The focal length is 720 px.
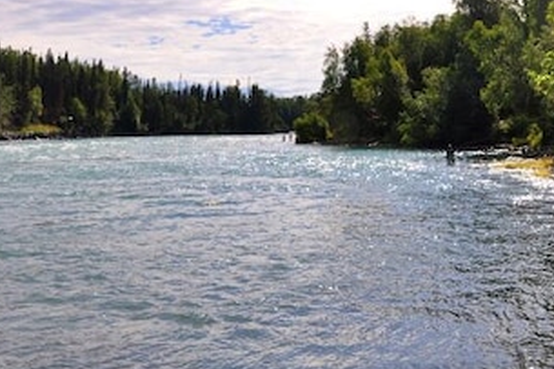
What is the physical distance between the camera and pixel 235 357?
12973 millimetres

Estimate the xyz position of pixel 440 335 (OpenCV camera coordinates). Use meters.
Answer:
(3.19, 2.94, 13.94)

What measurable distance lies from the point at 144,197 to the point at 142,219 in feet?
33.3

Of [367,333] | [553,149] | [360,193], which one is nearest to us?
[367,333]

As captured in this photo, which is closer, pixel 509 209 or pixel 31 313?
pixel 31 313

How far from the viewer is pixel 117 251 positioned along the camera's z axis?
955 inches

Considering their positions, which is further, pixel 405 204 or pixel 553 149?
pixel 553 149

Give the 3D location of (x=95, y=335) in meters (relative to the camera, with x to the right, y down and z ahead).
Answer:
(-3.57, 2.98, 14.58)

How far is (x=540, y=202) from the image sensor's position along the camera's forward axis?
111 ft

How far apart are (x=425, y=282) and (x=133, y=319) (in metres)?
7.50

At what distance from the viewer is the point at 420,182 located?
4631 cm

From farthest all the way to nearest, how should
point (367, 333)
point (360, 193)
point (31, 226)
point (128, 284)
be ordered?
1. point (360, 193)
2. point (31, 226)
3. point (128, 284)
4. point (367, 333)

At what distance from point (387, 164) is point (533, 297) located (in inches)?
1980

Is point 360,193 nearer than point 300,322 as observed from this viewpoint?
No

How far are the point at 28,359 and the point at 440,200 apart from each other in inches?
1035

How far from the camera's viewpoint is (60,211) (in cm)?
3509

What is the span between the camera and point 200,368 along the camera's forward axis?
12469mm

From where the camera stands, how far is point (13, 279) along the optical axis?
1997 cm

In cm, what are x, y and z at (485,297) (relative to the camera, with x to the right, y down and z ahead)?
(490, 264, 1669)

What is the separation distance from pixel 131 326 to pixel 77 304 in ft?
8.08

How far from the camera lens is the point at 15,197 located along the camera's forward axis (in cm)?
4224

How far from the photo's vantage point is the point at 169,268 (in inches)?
840

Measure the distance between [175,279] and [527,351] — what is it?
10.1 meters
